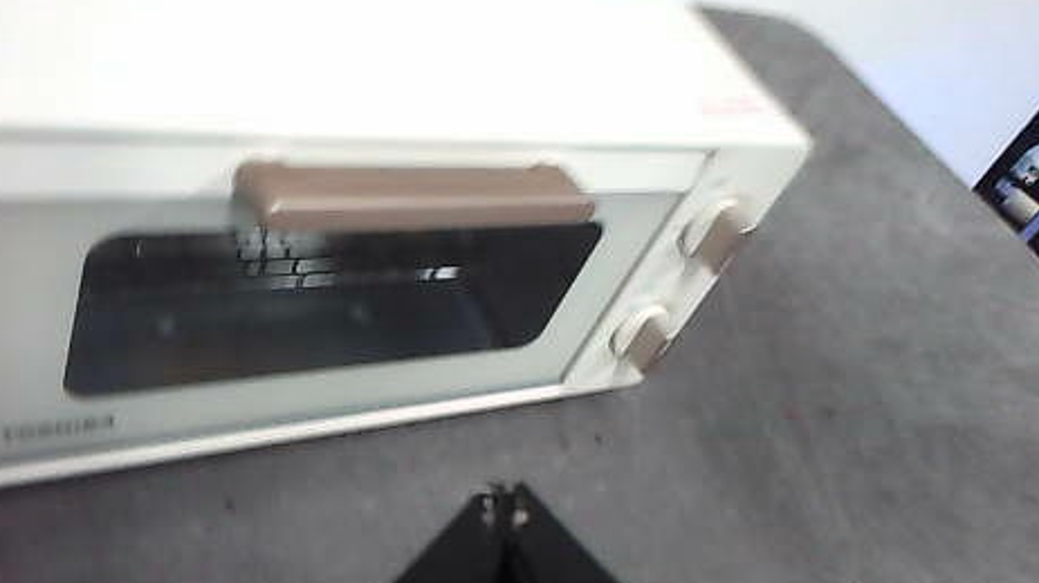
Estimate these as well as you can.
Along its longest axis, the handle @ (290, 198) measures 131 millimeters.
